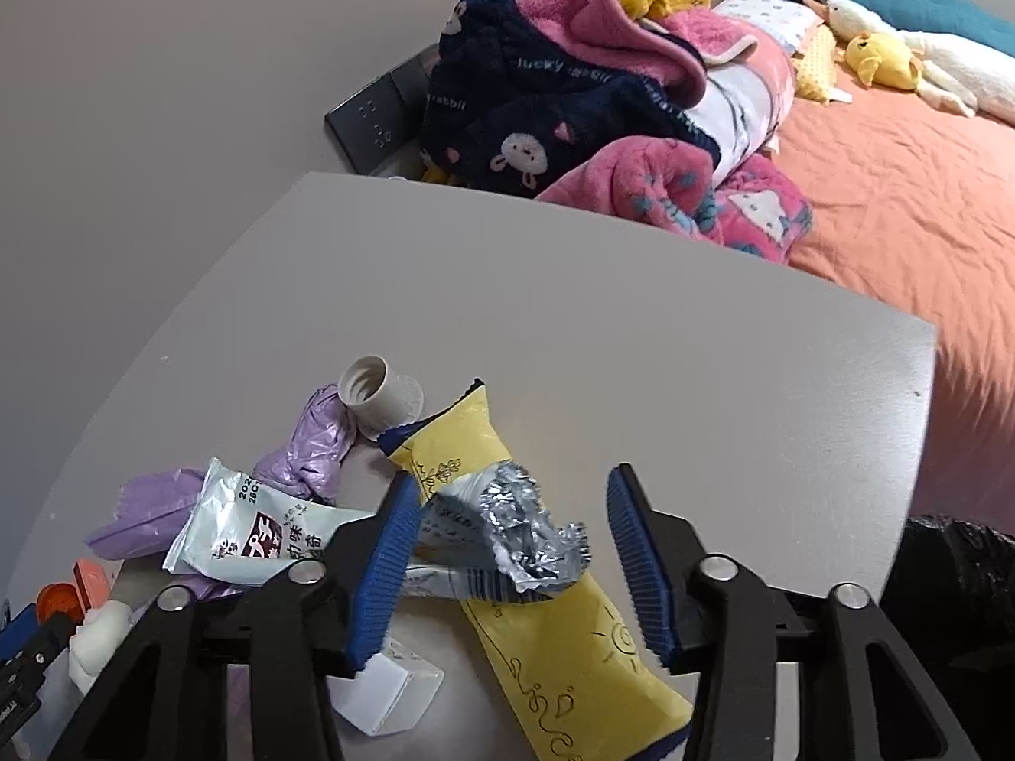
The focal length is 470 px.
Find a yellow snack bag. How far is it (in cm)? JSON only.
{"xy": [567, 629], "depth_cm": 11.6}
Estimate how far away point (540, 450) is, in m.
0.172
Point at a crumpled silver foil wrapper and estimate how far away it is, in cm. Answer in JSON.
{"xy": [525, 534], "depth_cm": 11.0}
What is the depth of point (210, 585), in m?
0.124
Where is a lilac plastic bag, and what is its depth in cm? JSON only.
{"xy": [300, 461], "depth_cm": 17.1}
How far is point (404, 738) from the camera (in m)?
0.120
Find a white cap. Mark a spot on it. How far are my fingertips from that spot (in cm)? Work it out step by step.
Where the fingertips would meet: pixel (518, 492), depth ≈ 12.9 cm
White cap: pixel (380, 396), depth ≈ 17.7 cm
Forward = object depth - fingertip depth = 17.7 - 12.9 = 4.8 cm
Right of the fingertips ≈ -5.3 cm
Down from the fingertips ≈ -2.3 cm
Straight-line distance = √(forward² + right² + down²) = √(4.8² + (-5.3)² + (-2.3)²) = 7.5 cm
